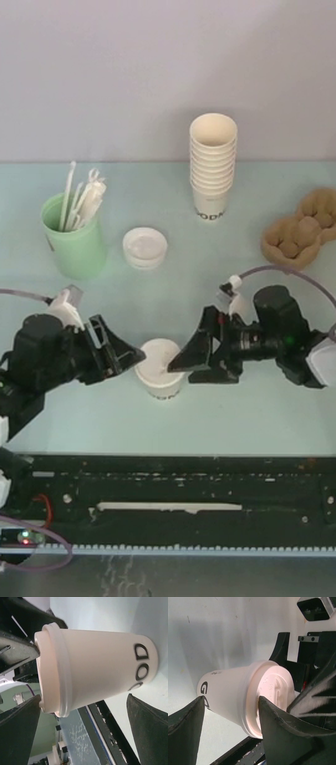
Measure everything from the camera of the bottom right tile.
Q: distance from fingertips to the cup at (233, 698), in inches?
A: Measured at the fingertips, my distance to the cup at (233, 698) is 0.2 in.
